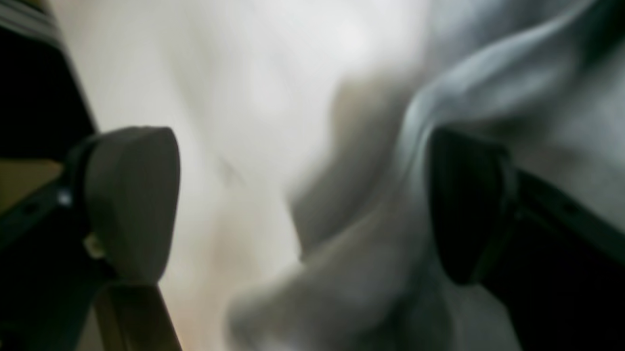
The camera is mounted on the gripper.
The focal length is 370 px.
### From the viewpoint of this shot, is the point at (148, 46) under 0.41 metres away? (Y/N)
Y.

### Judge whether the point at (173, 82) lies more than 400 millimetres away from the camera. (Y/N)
N.

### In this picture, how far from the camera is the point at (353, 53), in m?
~0.195 metres.

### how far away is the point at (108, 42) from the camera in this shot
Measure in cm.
~27.5 centimetres.

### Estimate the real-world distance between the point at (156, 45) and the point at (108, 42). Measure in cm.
~5.3 centimetres.

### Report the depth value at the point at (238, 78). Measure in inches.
~8.9 inches.

